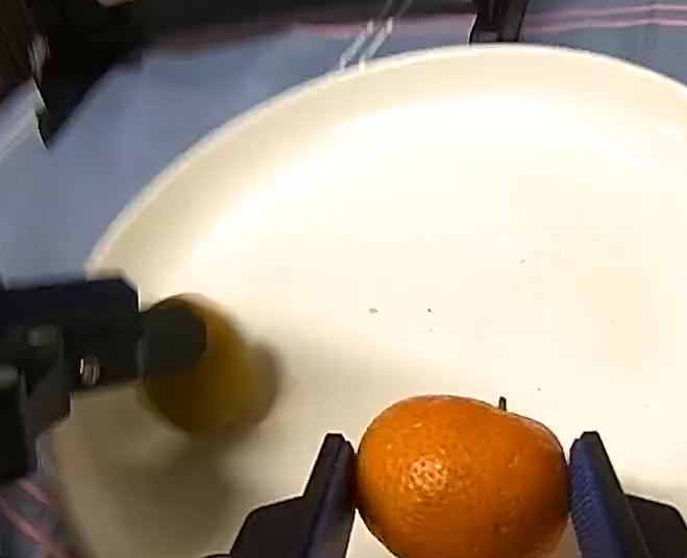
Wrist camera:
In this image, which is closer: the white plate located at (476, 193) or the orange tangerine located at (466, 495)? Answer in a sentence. Of the orange tangerine located at (466, 495) and the white plate located at (476, 193), the one nearer the lens is the orange tangerine.
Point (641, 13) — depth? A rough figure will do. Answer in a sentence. From where the picture was taken, point (641, 13) is about 28 centimeters away.
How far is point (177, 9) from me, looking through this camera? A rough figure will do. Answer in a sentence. The photo places point (177, 9) at a depth of 42 centimeters.
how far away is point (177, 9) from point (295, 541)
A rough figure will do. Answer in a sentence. A string stretched from point (295, 541) to point (177, 9) would measure 41 centimeters.
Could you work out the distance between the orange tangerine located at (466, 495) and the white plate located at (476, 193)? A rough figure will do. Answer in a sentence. Measured point to point, the orange tangerine located at (466, 495) and the white plate located at (476, 193) are 16 centimeters apart.
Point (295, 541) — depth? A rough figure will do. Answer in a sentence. The photo places point (295, 541) at a depth of 9 centimeters.
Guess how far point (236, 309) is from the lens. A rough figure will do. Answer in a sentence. The camera is separated from point (236, 309) by 24 centimeters.
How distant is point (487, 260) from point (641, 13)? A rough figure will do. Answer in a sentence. The segment joining point (641, 13) and point (487, 260) has a length of 18 centimeters.
